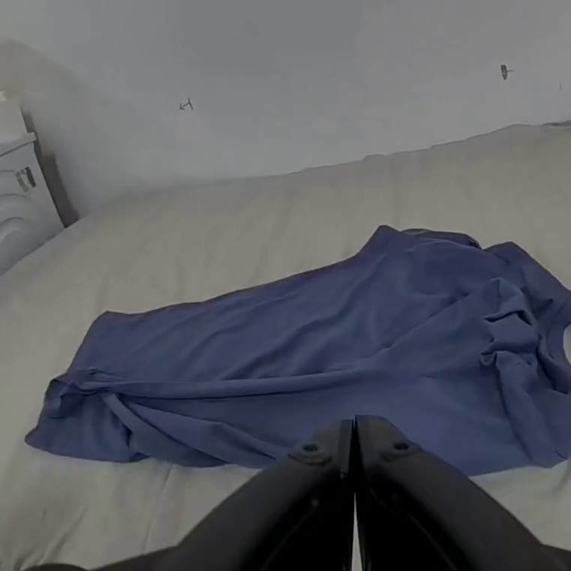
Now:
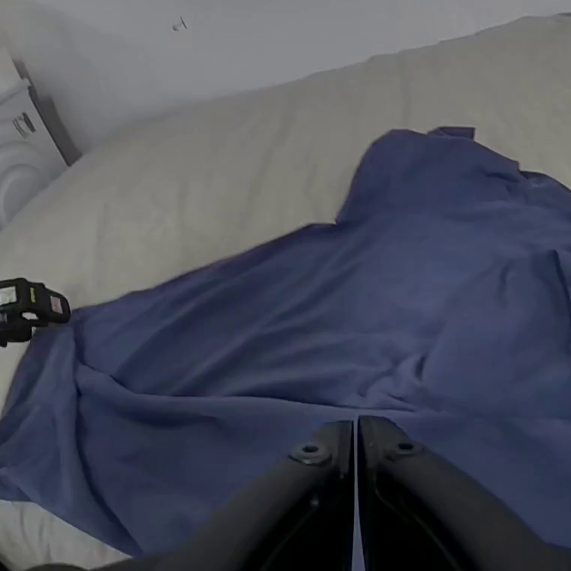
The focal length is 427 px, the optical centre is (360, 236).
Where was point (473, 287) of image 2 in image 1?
[449, 398]
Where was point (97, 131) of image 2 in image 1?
[98, 197]
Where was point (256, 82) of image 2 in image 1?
[255, 169]
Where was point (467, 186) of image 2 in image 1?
[449, 303]
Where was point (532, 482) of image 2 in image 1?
hidden
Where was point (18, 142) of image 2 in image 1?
[18, 195]
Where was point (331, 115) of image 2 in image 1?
[326, 216]
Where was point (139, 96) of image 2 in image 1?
[140, 168]
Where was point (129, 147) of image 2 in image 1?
[127, 219]
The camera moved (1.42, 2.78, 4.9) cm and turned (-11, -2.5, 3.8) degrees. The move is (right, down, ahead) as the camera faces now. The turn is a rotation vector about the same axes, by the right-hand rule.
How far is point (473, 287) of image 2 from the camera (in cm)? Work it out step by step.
In image 1: (449, 398)
Lens distortion: too large to triangulate
Depth ~ 33.3 cm
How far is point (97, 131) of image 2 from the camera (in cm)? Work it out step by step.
In image 1: (98, 197)
Lens distortion: too large to triangulate
Depth ~ 136.0 cm
